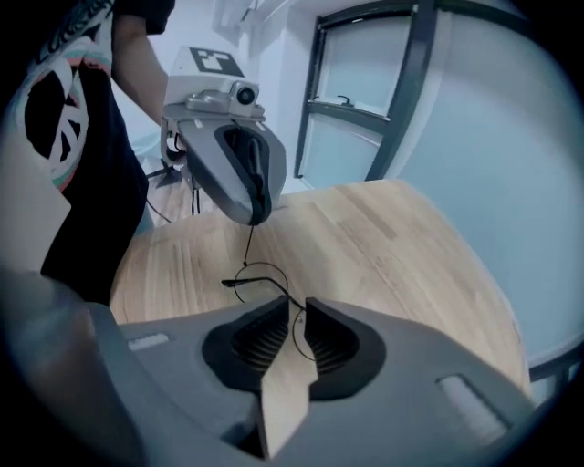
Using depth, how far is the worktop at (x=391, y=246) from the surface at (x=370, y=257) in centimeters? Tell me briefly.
Straight-line distance, the worktop at (x=391, y=246) to the surface at (x=370, y=257): 5.6 cm.
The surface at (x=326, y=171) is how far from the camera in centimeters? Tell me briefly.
The surface at (x=326, y=171) lies at roughly 131.4 cm from the camera.
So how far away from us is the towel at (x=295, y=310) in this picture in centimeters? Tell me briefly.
I don't see any towel in this image.
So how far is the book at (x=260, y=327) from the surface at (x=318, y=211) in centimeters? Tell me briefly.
I can't answer that: there isn't a book in the photo.
